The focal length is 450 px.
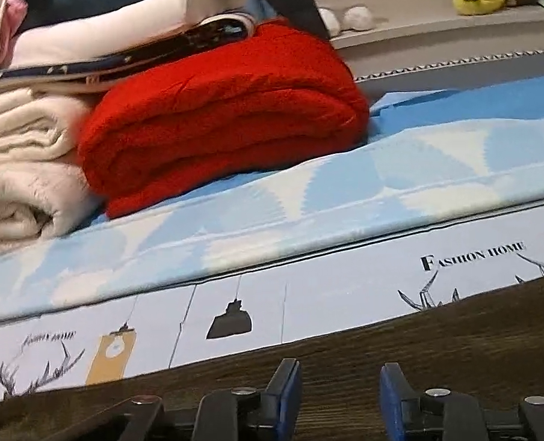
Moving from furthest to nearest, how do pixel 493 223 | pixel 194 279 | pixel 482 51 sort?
pixel 482 51 > pixel 194 279 > pixel 493 223

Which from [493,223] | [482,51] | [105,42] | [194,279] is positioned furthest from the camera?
[482,51]

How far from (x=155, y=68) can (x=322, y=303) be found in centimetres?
60.1

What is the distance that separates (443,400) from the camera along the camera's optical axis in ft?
0.28

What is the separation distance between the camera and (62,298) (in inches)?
27.30

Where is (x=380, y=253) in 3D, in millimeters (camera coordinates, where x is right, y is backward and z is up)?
(131, -537, -40)

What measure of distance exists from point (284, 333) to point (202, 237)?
288mm

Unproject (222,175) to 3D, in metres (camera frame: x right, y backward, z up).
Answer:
(-0.096, -0.865, 0.087)

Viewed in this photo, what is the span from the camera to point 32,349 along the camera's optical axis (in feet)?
1.98

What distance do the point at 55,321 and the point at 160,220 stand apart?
0.901 ft

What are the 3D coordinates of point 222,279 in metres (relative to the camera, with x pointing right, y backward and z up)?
(-0.067, -0.601, -0.078)

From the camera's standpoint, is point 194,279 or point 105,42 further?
point 105,42

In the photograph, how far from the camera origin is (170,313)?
57.1 cm

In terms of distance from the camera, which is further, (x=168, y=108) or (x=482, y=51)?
(x=482, y=51)

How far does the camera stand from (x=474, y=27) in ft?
3.62

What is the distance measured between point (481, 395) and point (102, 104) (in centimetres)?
84.6

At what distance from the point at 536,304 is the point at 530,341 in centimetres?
5.2

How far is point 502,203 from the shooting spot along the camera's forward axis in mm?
533

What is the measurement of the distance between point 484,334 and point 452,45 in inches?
40.55

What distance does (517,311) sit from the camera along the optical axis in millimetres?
369

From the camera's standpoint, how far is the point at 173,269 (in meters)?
0.65

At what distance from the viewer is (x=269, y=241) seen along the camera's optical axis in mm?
636

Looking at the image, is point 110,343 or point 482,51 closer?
point 110,343
